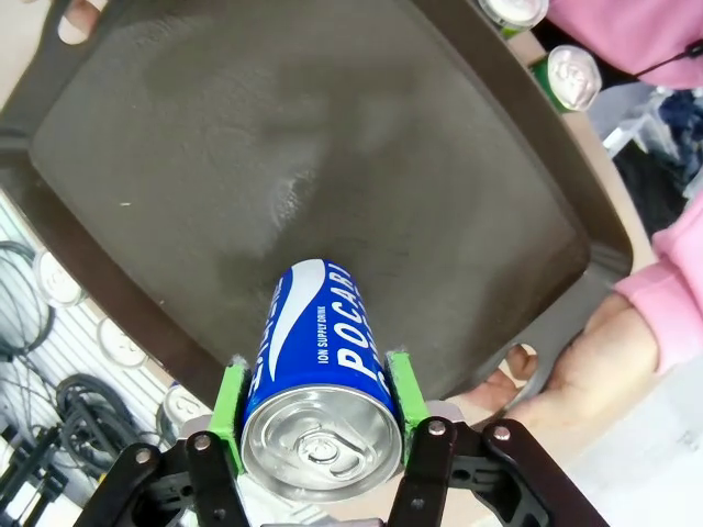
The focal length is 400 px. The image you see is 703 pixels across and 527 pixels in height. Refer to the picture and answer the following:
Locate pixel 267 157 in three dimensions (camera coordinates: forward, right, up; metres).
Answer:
(0.230, -0.051, 0.070)

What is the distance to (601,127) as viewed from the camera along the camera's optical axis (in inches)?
44.36

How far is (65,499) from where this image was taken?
0.643 meters

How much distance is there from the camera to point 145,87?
0.679ft

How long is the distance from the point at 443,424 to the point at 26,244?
0.734 meters

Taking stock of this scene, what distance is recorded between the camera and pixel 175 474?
0.085m

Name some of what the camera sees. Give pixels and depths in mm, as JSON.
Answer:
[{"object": "can", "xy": [324, 351], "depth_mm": 120}, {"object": "tray", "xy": [331, 164], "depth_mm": 234}]

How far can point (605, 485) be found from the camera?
4.116 ft

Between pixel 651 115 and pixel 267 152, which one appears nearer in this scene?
pixel 267 152

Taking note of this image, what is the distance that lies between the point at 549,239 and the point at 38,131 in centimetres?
37.3

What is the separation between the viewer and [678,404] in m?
1.228

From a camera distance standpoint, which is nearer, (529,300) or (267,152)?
(267,152)

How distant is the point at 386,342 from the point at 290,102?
6.70 inches

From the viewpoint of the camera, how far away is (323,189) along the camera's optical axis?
0.238m

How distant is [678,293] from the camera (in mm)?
176

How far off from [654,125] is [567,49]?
1260 millimetres

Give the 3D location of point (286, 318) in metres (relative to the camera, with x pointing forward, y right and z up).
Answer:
(0.146, -0.025, -0.017)

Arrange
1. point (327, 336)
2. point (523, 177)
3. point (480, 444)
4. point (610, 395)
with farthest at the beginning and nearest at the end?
point (523, 177) > point (610, 395) > point (327, 336) > point (480, 444)
